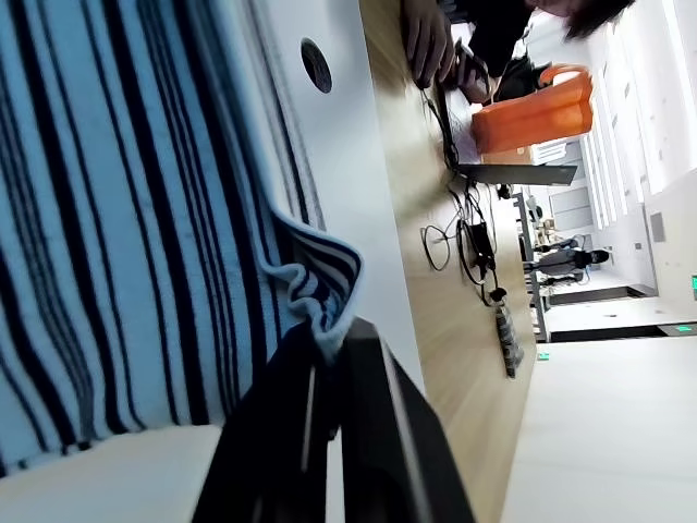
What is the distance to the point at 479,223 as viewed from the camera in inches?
28.55

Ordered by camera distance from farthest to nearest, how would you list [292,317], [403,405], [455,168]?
[455,168]
[292,317]
[403,405]

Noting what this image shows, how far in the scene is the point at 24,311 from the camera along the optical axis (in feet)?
0.407

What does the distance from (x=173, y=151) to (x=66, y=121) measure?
40mm

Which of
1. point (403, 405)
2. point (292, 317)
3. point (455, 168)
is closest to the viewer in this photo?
point (403, 405)

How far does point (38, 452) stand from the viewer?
124 millimetres

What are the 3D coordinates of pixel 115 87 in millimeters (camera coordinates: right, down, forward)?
(-93, -80, 133)

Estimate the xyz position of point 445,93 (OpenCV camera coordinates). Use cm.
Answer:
(20.6, -39.6, 68.4)

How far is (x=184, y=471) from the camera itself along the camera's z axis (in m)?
0.158

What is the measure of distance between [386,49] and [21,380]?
1.729 feet

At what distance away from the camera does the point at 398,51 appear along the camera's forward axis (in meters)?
0.495

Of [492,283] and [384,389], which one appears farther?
[492,283]

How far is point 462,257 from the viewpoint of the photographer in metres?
0.628

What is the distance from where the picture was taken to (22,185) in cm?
12.5

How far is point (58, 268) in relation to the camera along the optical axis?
128mm

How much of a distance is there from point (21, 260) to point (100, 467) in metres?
0.088

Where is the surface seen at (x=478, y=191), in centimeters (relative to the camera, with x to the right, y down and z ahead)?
(30.5, -21.5, 76.3)

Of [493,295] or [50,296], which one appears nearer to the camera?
[50,296]

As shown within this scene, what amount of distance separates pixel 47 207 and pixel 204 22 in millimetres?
96

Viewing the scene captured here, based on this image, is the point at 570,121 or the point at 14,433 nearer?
the point at 14,433

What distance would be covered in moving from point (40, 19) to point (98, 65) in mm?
30

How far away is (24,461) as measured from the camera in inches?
4.72

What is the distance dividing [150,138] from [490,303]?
737 mm
